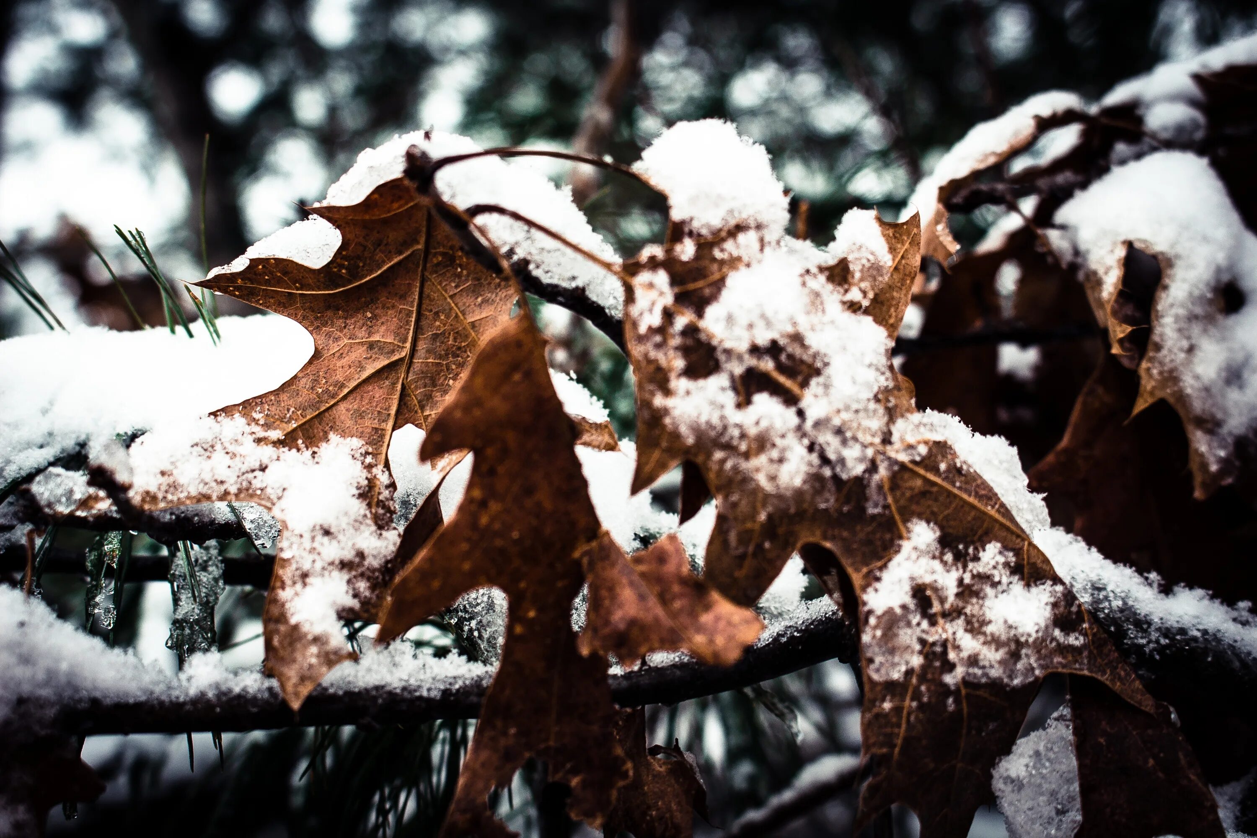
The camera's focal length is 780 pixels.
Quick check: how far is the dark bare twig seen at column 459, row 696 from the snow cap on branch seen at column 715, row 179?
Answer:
11.4 centimeters
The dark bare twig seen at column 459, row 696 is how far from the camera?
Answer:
15.5 centimeters
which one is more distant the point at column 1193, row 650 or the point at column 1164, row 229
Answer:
the point at column 1164, row 229
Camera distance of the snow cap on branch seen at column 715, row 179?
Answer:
15.6 centimeters
